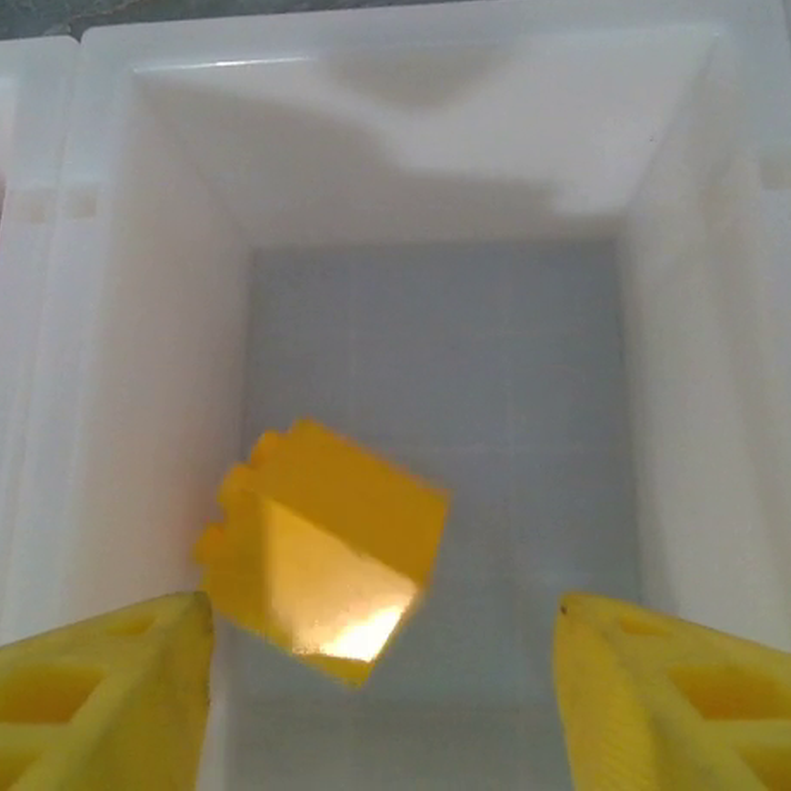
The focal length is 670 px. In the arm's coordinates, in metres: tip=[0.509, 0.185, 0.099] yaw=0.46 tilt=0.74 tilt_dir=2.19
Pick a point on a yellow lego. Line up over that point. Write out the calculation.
Yellow lego: pixel (318, 559)
Going straight down, the gripper lands at: (410, 608)
Error right in the image ≈ -0.018 m
Error up in the image ≈ 0.009 m
Image right, in the arm's axes = (cos(yaw), sin(yaw)) = (cos(0.46), sin(0.46)) = (0.896, 0.444)
Image up, in the arm's axes = (-sin(yaw), cos(yaw)) = (-0.444, 0.896)
Move = error right × image right + error up × image up = -0.018 × (0.896, 0.444) + 0.009 × (-0.444, 0.896) = (-0.020, 0.000) m
Target = tip + move = (0.509, 0.185) + (-0.020, 0.000) = (0.489, 0.185) m
Length of the move = √((-0.020)² + 0.000²) = 0.02000 m
Already lined up (within 0.02 m)? 0.02000 ≥ 0.02, so no
